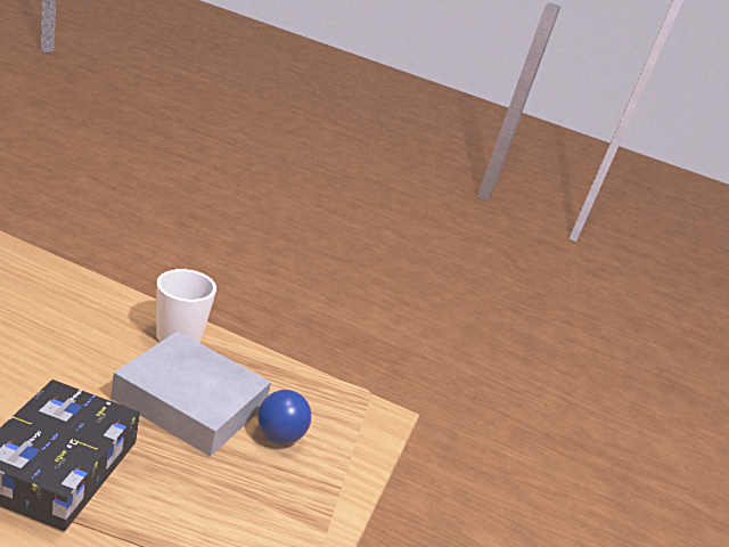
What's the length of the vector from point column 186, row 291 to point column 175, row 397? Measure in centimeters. around 21.3 cm
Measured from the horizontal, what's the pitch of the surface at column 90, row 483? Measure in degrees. around 90 deg
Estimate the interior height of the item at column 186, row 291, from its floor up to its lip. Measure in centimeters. around 7.9 cm
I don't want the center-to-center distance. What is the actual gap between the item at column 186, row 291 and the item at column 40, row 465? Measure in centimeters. around 17.8 cm
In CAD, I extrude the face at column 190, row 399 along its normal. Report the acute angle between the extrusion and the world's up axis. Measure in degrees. around 0 deg
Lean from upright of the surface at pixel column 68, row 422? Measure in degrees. around 90 deg
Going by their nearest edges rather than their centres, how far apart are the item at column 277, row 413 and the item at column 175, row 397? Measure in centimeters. around 1.1 cm
